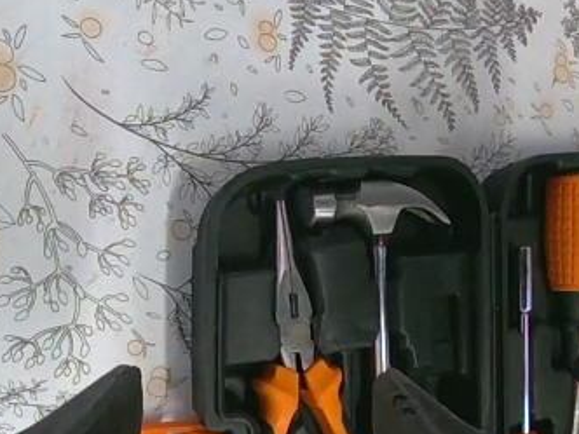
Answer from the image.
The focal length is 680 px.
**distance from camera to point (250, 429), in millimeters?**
The depth is 272 millimeters.

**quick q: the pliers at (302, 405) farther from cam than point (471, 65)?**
No

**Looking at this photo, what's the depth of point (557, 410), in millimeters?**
Maybe 359 millimeters.

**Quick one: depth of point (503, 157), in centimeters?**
About 37.4 centimeters from the camera.

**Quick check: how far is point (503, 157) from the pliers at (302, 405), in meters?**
That's roughly 0.178 meters.

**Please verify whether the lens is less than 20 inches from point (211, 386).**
Yes

